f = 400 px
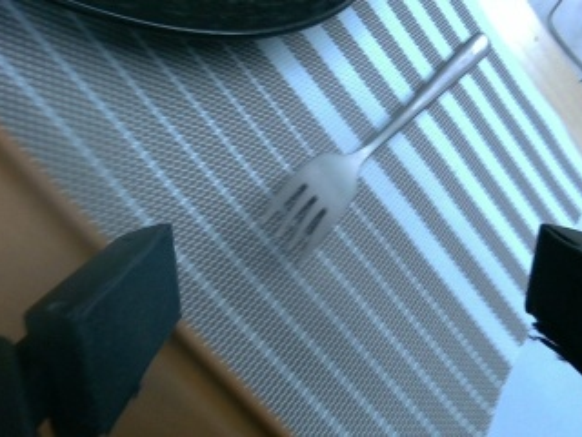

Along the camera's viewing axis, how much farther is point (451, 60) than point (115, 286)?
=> Just about 12.5 cm.
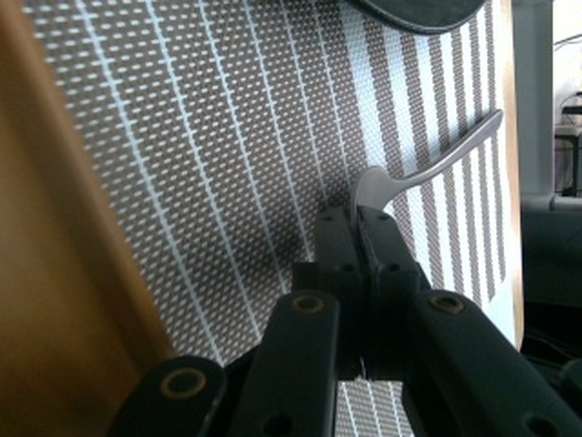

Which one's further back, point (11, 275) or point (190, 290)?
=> Point (190, 290) is further.
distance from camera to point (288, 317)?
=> Its depth is about 6.7 cm.
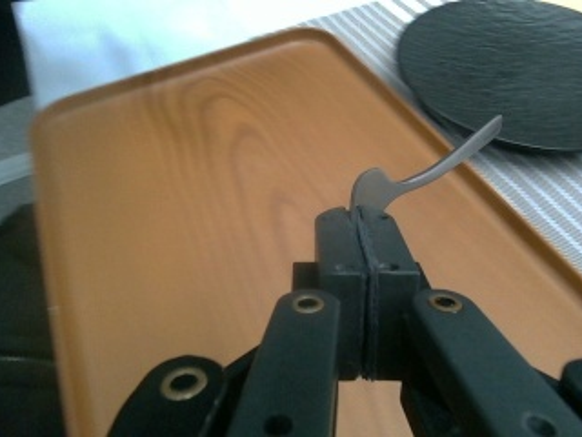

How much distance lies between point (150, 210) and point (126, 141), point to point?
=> About 7.4 cm.
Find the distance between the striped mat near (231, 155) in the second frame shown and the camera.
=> The camera is 9.9 cm from the striped mat near (231, 155) in the second frame shown.
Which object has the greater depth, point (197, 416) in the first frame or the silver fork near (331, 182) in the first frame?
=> My answer is the silver fork near (331, 182) in the first frame.
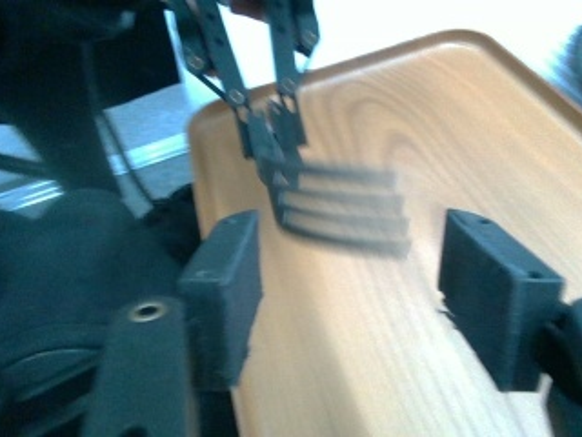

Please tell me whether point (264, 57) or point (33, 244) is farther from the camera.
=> Point (264, 57) sits farther back.
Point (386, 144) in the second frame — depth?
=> 14.4 cm from the camera.
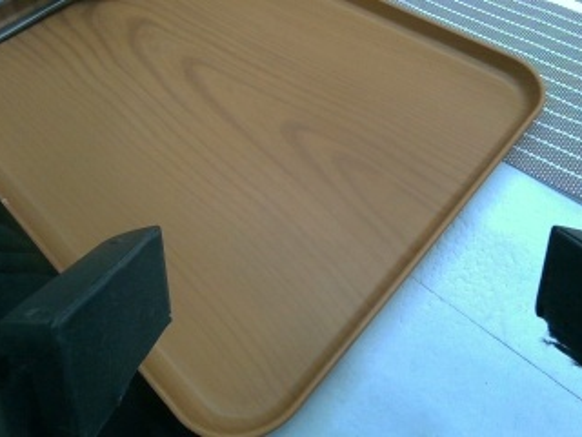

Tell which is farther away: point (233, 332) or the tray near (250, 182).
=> The tray near (250, 182), by depth.
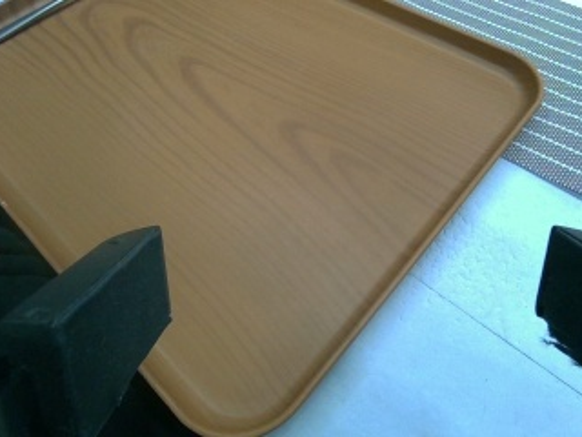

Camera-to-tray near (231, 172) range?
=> 23.0 cm.
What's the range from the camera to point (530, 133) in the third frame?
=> It's roughly 26.6 cm from the lens.
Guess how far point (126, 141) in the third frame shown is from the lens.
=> About 30.9 cm from the camera.
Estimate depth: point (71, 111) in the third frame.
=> Looks like 33.2 cm.
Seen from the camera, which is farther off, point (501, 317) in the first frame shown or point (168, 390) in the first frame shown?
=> Point (501, 317) in the first frame shown is deeper.
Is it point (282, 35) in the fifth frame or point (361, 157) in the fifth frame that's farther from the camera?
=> Point (282, 35) in the fifth frame is deeper.
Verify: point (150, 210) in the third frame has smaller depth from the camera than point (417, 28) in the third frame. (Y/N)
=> Y
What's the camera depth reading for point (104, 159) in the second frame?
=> Somewhere near 7.9 cm.
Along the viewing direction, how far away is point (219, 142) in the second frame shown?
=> The camera is 9.5 cm from point (219, 142) in the second frame shown.
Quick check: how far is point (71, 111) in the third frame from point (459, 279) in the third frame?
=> My estimate is 32.0 cm.
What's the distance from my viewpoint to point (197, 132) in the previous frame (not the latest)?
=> Close to 24.9 cm.
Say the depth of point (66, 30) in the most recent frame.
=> Around 31.9 cm.
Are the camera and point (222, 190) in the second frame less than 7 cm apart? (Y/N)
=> N
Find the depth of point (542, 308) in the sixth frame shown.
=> 9.0 cm or so.
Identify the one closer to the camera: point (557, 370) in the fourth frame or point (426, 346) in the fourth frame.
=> Looks like point (557, 370) in the fourth frame.
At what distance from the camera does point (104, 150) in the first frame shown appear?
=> 12.2 cm or so.
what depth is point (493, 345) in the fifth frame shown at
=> Point (493, 345) in the fifth frame shown sits about 17.1 cm away.
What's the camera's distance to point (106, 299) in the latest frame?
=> Approximately 7.0 cm.
